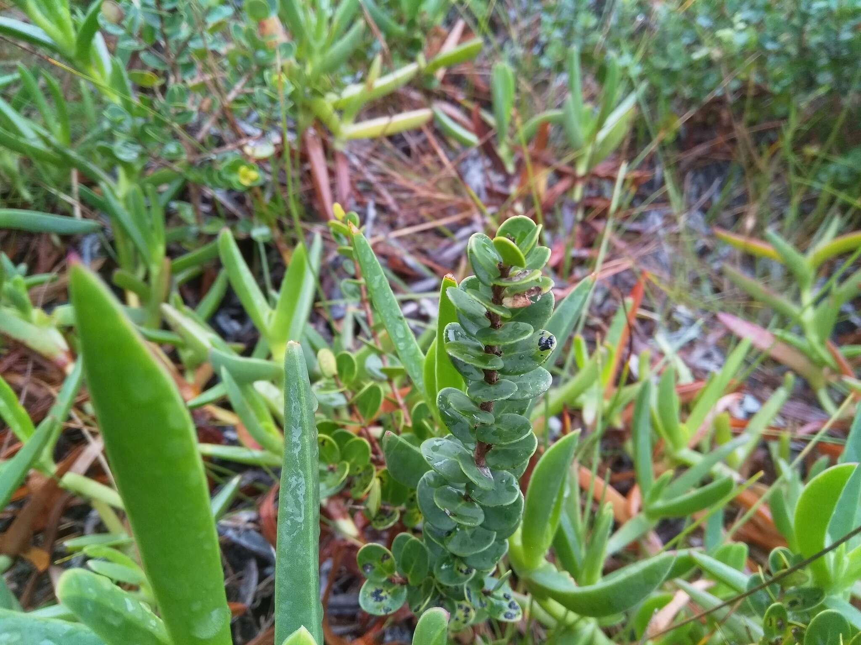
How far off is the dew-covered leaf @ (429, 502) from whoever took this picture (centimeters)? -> About 23.1 centimeters.
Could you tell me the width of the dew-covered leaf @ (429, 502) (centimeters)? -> Probably around 1.2 centimeters.
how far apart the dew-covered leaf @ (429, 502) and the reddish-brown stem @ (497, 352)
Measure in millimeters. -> About 68 millimeters, straight-line.
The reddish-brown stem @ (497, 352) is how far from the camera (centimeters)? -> It's 19.7 centimeters away.
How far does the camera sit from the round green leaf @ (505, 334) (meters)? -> Somewhere near 0.188 meters.
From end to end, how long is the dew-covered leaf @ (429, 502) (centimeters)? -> Maybe 2.0 centimeters.
